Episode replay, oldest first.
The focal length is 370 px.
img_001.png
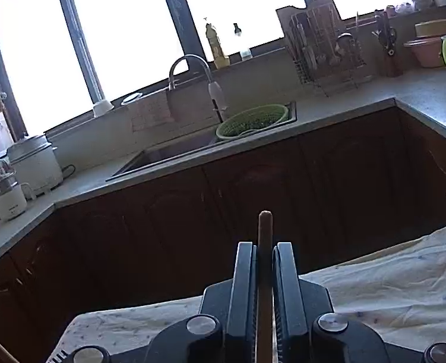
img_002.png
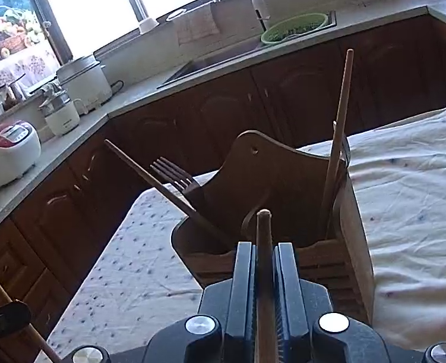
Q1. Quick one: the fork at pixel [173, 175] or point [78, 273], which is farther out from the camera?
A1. point [78, 273]

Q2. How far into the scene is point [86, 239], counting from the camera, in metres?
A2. 1.37 meters

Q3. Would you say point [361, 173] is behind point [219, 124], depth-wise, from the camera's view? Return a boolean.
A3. false

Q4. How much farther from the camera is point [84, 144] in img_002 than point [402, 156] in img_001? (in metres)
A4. 0.31 meters

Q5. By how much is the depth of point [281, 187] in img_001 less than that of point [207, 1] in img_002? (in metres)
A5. 0.60 meters

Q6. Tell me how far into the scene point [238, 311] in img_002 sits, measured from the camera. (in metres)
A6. 0.08 meters

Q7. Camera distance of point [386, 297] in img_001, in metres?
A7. 0.40 meters

